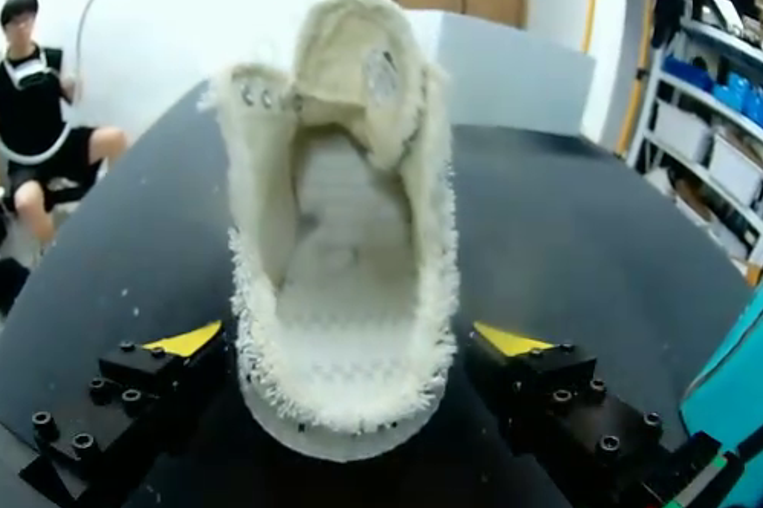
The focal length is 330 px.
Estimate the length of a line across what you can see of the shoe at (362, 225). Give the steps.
Physical span ≈ 7.4 cm
Edge pixels: (229, 240), (452, 215)
Span in the image = √((452 − 229)² + (240 − 215)²) = 224 px
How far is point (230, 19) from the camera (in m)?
1.232
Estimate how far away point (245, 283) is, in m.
0.089
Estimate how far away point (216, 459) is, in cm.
8.2
